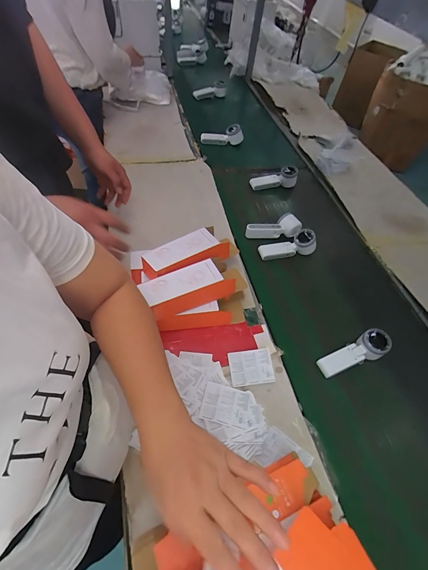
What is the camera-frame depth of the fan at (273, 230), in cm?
84.3
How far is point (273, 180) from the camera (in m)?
0.95
